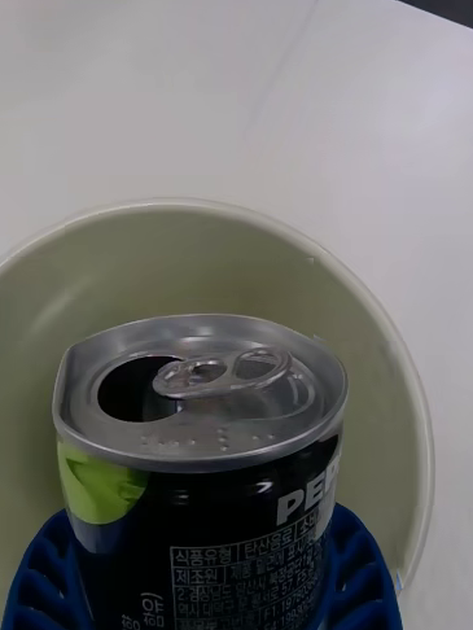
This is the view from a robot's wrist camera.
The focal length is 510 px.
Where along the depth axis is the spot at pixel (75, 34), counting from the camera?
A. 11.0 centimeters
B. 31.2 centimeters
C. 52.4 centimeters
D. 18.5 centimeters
C.
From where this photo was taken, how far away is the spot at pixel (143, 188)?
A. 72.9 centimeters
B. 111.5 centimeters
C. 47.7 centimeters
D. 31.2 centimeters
C.
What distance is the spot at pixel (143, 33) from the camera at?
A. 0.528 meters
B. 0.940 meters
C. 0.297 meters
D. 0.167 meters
A.
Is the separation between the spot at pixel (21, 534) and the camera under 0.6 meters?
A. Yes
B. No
A.
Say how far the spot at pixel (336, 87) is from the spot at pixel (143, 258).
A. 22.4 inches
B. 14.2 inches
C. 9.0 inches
B.
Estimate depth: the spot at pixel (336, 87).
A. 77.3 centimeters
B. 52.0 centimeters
B.
